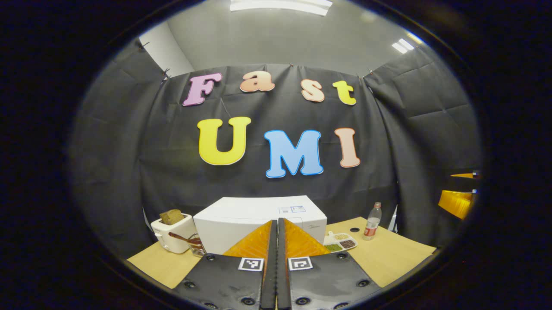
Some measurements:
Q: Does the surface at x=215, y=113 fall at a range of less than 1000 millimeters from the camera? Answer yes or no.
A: yes
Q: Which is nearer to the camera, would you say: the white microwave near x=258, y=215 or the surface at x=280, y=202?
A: the white microwave near x=258, y=215
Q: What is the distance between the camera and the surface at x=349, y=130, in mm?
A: 893 millimeters
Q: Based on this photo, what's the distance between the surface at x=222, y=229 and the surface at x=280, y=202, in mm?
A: 277 millimeters
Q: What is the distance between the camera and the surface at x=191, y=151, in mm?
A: 731 millimeters
